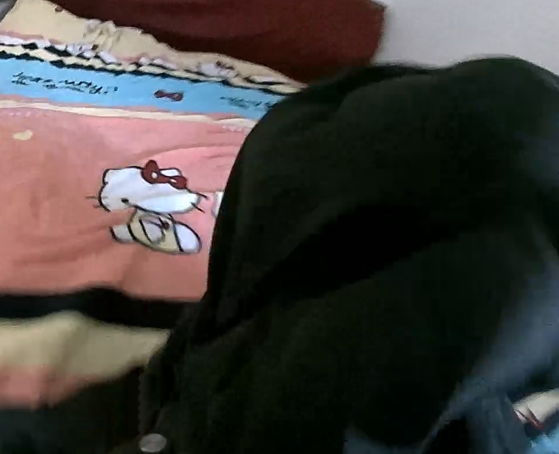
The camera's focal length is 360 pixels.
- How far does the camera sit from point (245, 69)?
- 1.215 m.
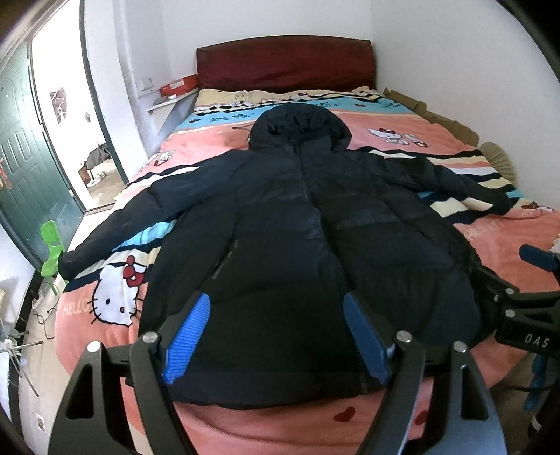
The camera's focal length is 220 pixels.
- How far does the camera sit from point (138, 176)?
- 0.656 m.
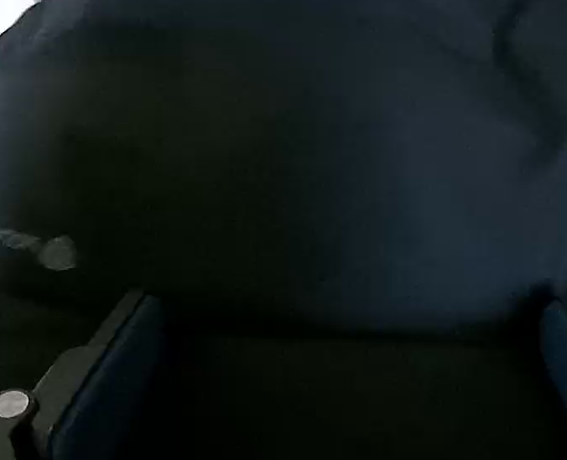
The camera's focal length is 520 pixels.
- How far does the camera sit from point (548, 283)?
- 0.112 m.
